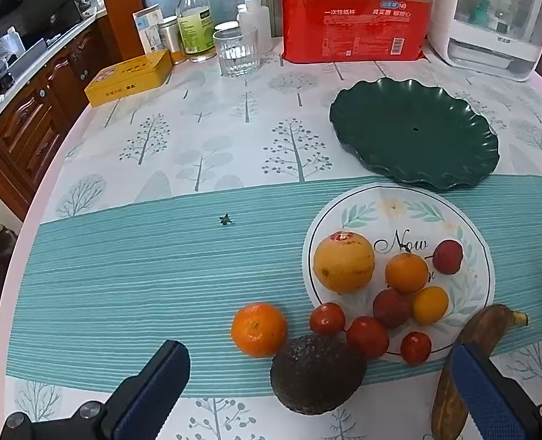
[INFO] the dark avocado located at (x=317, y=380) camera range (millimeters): 184
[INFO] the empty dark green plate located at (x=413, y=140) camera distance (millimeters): 385
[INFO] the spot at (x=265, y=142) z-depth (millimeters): 418
